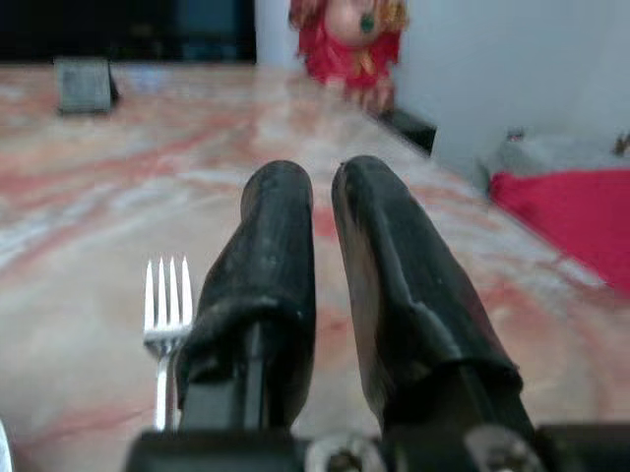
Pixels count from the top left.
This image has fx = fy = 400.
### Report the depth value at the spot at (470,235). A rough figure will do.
~31 centimeters

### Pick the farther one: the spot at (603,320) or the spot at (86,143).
the spot at (86,143)

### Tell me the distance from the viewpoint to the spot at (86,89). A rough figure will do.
~50 centimeters

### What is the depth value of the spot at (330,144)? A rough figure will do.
~48 centimeters

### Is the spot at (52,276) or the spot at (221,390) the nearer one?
the spot at (221,390)

